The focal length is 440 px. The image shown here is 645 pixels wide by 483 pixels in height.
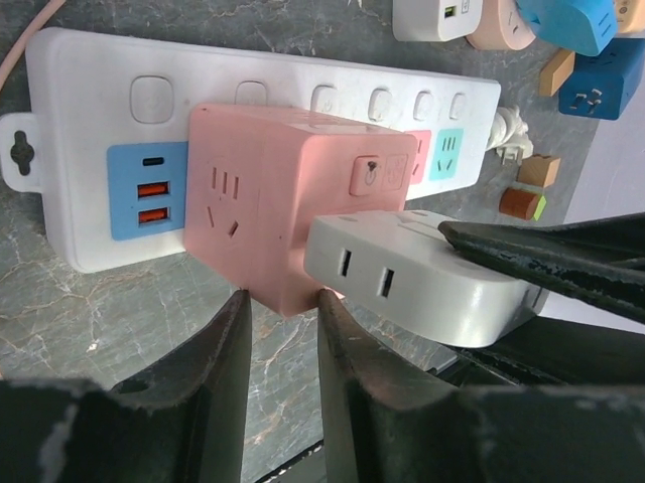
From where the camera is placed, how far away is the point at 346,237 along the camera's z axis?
0.373 feet

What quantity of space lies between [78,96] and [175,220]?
0.056 m

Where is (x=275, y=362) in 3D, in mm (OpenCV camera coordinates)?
(-32, 81, 291)

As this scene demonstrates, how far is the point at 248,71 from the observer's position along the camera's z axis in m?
0.166

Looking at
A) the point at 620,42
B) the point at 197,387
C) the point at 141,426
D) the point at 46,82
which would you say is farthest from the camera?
the point at 620,42

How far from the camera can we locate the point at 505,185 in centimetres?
48.4

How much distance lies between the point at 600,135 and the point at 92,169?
759 millimetres

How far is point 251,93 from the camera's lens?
170 millimetres

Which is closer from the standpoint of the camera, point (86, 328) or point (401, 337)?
point (86, 328)

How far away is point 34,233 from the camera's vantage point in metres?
0.155

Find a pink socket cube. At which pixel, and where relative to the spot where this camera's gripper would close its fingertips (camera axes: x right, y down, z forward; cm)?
(277, 201), offset (0.1, -3.1, -2.2)

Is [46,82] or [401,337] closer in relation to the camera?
[46,82]

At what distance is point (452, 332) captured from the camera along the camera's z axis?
0.097 m

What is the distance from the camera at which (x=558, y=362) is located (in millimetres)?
98

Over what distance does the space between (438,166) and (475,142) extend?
4.7cm

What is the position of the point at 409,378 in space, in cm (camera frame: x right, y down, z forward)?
(1.5, 2.4, 7.6)

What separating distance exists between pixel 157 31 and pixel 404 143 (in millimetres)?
105

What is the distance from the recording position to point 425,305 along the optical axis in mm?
98

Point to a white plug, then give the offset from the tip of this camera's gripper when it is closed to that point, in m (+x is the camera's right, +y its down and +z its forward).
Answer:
(408, 277), offset (0.033, -0.011, -0.049)
